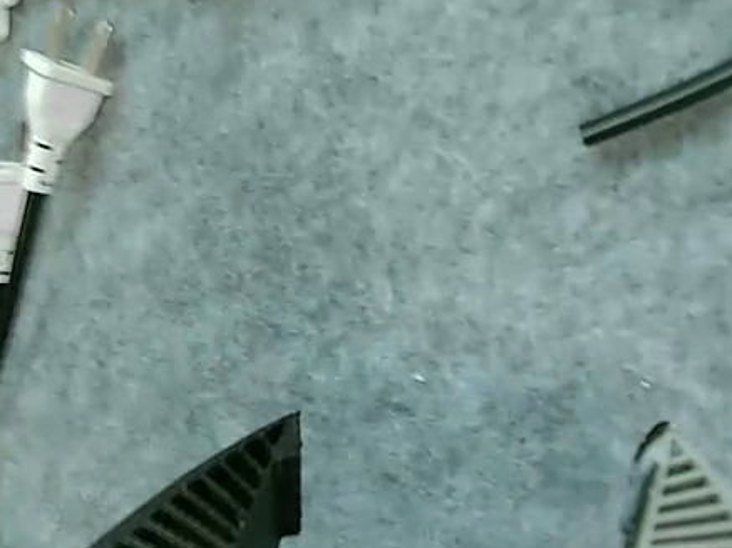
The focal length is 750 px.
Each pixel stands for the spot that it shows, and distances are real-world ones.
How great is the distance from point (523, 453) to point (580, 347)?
0.076ft

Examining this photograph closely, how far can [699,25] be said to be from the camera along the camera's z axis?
132 mm

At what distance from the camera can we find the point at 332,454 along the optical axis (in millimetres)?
169

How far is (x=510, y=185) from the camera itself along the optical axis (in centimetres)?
14.9

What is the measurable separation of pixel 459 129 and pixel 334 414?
0.222ft

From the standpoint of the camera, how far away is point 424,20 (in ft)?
0.529

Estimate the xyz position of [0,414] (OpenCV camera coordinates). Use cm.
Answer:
(-12.0, 4.6, 24.3)

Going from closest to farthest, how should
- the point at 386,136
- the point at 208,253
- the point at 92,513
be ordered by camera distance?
1. the point at 386,136
2. the point at 208,253
3. the point at 92,513

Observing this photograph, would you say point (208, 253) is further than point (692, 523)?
Yes

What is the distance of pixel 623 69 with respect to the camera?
13.8 centimetres

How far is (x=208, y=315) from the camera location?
193mm

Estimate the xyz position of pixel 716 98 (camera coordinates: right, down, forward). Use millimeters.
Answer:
(58, -29, 130)

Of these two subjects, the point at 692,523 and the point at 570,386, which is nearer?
the point at 692,523

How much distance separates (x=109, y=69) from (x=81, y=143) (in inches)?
0.92

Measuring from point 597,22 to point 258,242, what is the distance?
0.088m

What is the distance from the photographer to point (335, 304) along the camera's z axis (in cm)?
17.1

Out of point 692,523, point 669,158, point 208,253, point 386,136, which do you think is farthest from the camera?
point 208,253

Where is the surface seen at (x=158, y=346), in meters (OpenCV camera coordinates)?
(-0.057, 0.020, 0.203)

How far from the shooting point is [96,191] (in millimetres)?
220

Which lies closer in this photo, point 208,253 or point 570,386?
point 570,386

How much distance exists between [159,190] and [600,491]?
135 mm

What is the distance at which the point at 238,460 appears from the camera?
11.5 cm

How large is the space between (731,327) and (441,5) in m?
0.084
